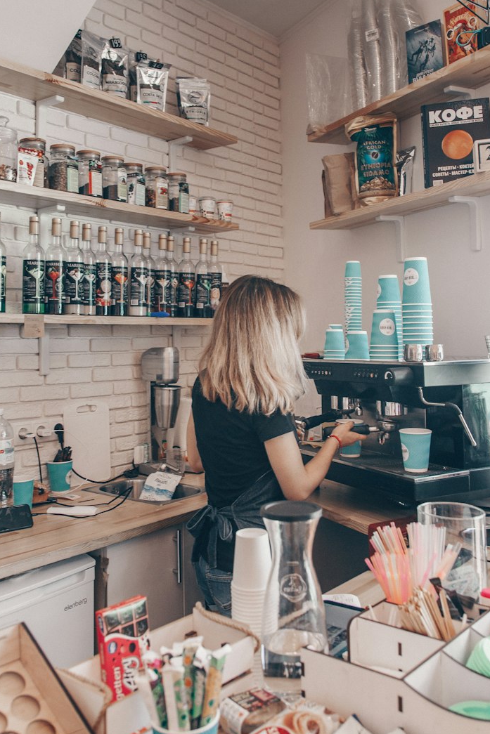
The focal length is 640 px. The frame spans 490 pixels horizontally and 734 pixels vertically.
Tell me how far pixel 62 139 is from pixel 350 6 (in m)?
1.46

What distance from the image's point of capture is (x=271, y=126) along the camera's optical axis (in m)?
3.69

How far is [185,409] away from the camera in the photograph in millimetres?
2973

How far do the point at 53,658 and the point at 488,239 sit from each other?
2.15m

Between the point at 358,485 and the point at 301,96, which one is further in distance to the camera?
the point at 301,96

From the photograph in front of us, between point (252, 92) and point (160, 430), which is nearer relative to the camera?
point (160, 430)

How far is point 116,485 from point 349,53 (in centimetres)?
221

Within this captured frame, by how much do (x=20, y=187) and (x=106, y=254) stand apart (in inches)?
22.1

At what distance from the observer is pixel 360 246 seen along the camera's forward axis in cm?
320

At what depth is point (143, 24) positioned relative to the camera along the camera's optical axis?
2987 millimetres

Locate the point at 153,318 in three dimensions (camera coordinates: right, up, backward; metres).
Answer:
(-0.40, 0.21, -2.75)

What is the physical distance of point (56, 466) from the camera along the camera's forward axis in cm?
259

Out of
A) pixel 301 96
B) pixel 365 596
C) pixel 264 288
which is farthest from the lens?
pixel 301 96

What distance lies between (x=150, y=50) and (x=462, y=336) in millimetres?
2032

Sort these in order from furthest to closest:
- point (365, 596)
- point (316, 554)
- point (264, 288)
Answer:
point (316, 554), point (264, 288), point (365, 596)

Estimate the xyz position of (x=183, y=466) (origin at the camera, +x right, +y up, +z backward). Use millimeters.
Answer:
(-275, -435, -2878)

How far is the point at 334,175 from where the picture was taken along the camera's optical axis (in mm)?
2919

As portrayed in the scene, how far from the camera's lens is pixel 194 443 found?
2139 millimetres

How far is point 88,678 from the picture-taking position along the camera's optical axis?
2.95ft

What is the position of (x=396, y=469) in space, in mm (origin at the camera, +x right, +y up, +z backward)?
(456, -304, -1951)

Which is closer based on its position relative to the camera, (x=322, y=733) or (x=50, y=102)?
(x=322, y=733)

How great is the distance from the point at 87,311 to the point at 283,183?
1757 mm

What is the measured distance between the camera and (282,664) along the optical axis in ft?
3.18
